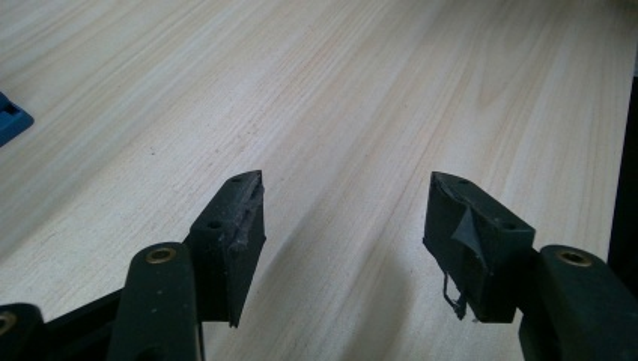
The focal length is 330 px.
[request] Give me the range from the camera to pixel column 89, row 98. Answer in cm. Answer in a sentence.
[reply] The z-distance from the camera to pixel column 89, row 98 is 14.6 cm.
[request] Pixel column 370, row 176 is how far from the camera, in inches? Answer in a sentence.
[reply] Along the camera's viewing axis, pixel column 370, row 176 is 5.4 in out.
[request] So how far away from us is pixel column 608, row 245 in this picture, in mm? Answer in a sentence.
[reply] In this image, the depth of pixel column 608, row 245 is roughly 128 mm.
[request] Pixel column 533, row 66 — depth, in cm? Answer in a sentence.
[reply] Pixel column 533, row 66 sits 17.4 cm from the camera.
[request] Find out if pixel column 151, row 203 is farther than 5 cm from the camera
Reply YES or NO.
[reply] YES
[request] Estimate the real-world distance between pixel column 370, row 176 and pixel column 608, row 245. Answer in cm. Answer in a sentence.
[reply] Taking depth into account, pixel column 370, row 176 and pixel column 608, row 245 are 9.7 cm apart.
